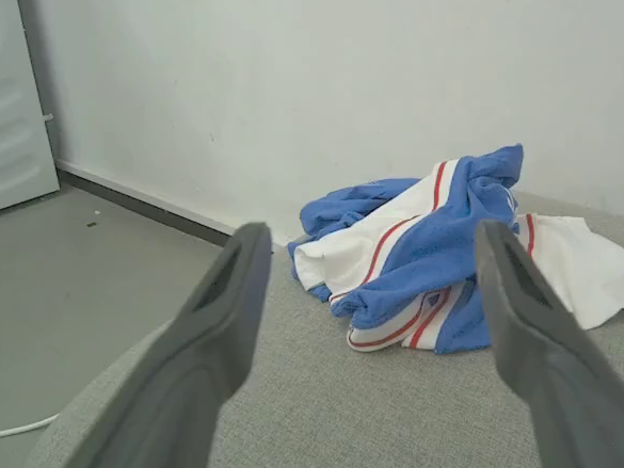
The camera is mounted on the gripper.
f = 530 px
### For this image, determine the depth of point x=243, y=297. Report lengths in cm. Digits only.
8.8

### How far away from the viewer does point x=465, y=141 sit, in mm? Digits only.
747

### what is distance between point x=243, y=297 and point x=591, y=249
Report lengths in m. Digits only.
0.382

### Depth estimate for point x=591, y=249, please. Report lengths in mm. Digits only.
394

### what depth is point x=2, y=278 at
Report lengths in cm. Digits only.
117.4

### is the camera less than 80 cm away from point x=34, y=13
No.

